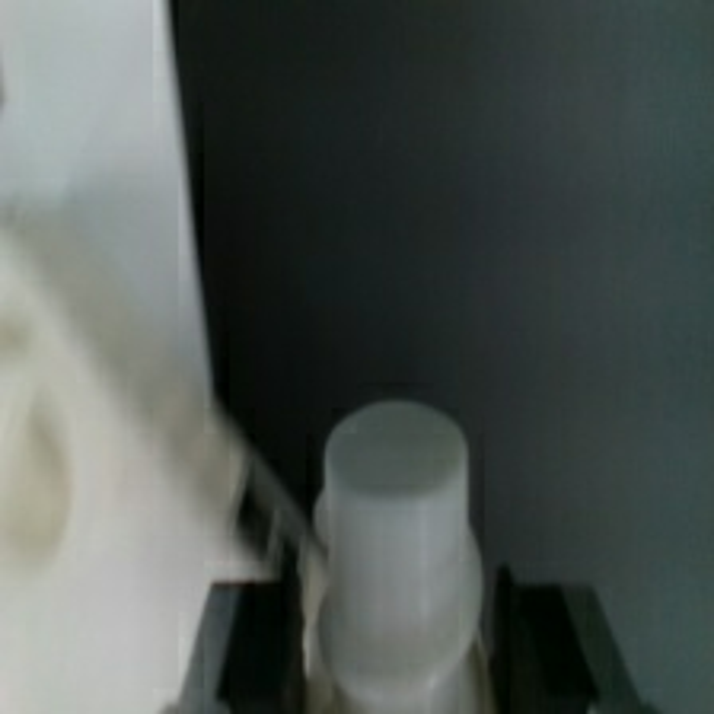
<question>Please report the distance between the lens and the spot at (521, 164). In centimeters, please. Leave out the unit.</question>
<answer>15.2</answer>
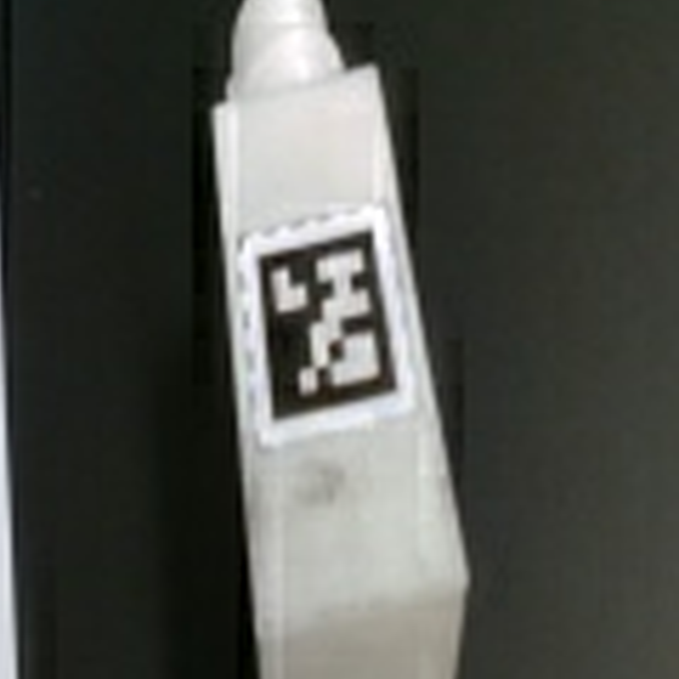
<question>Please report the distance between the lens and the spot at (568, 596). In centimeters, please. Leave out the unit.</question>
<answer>16.0</answer>
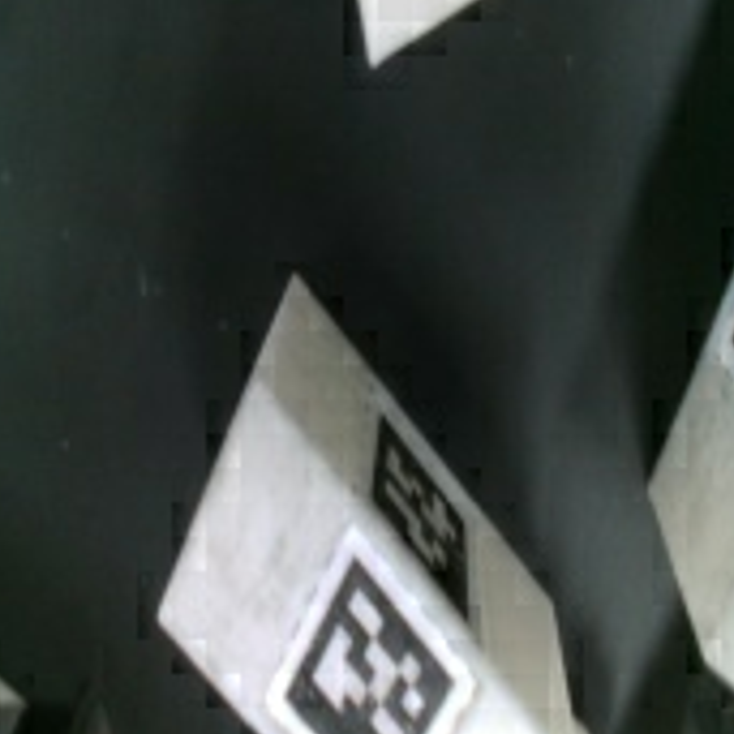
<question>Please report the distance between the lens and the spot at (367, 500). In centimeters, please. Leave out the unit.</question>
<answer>10.1</answer>
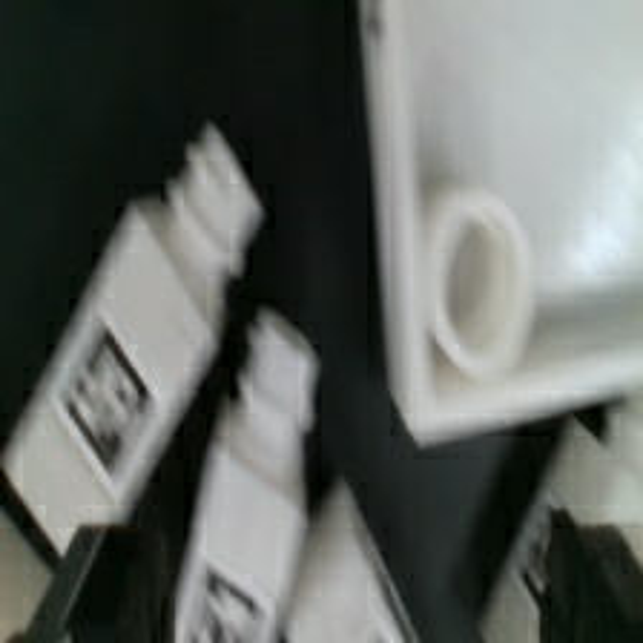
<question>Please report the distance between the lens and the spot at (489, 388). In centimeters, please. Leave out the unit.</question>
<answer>14.8</answer>
